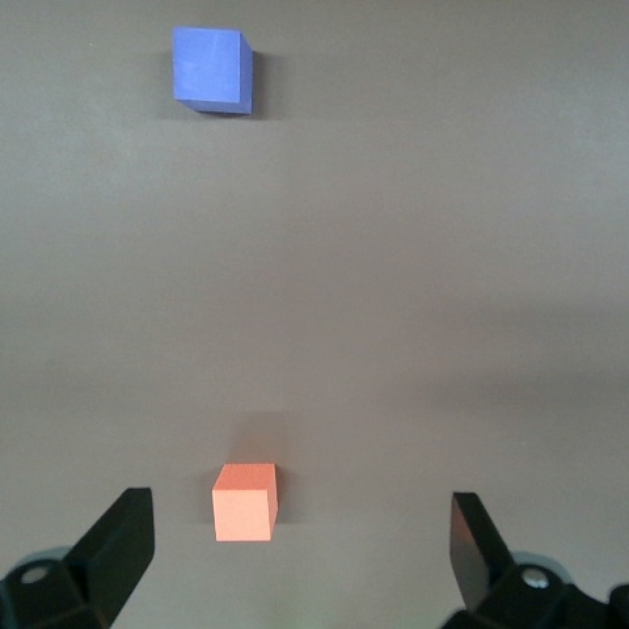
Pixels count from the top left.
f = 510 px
Starting from the middle of the photo, should the arm slide right or left to touch the blue block @ (x=212, y=58)?
(A) right
(B) left
B
If the image is split into two equal columns numbered 0 and 1 from the right, which holds the blue block @ (x=212, y=58), column 0 or column 1?
(A) column 1
(B) column 0
A
